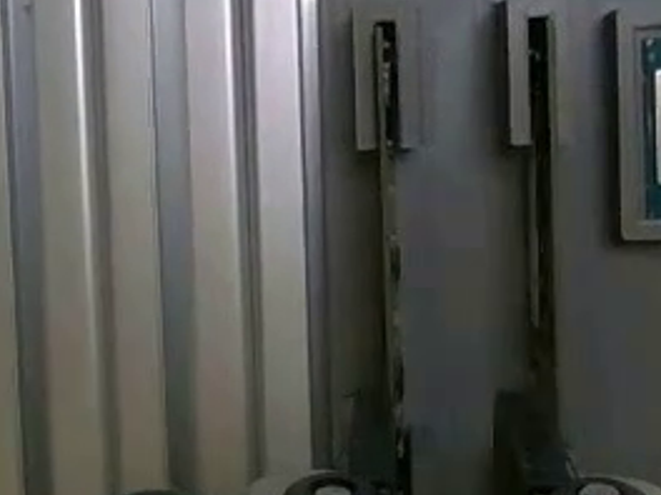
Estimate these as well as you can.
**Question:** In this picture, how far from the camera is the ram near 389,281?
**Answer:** 23.6 cm.

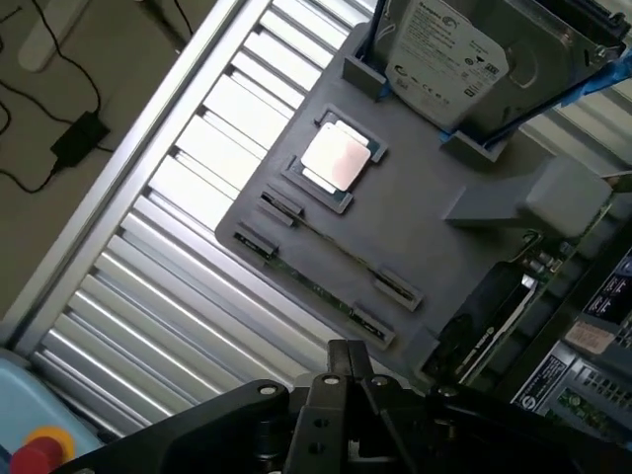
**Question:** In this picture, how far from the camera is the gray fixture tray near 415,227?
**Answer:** 30.5 cm.

